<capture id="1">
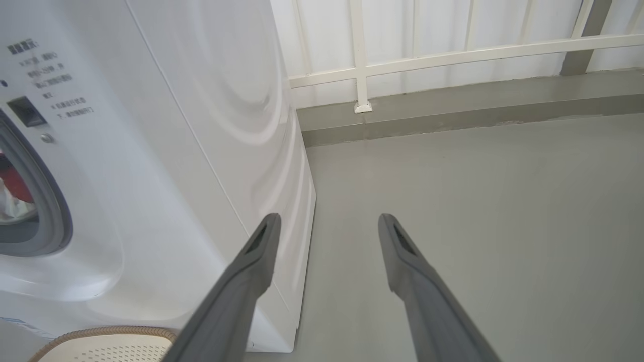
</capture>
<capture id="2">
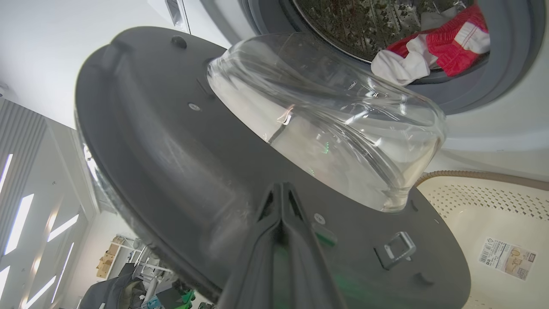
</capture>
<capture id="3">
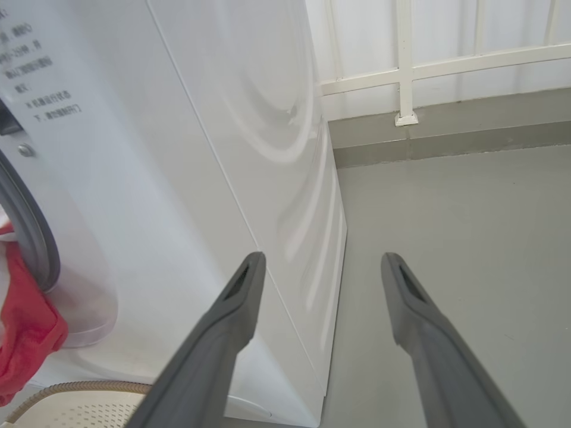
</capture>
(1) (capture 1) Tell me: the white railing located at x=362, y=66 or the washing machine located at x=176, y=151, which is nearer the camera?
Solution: the washing machine
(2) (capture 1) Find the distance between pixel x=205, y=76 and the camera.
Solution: 24.2cm
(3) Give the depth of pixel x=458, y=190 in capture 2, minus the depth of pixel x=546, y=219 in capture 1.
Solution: -11.6cm
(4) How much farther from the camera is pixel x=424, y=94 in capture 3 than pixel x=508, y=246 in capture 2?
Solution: 57.8cm
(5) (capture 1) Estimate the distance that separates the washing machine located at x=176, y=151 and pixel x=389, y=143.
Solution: 82.9cm
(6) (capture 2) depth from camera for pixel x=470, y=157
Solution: 35.1cm
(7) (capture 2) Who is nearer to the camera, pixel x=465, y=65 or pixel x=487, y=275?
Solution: pixel x=465, y=65
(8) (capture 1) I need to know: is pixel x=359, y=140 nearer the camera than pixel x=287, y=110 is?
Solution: nope
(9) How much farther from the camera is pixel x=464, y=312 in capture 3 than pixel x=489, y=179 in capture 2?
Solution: 11.1cm
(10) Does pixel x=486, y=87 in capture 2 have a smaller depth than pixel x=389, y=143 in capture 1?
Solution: yep
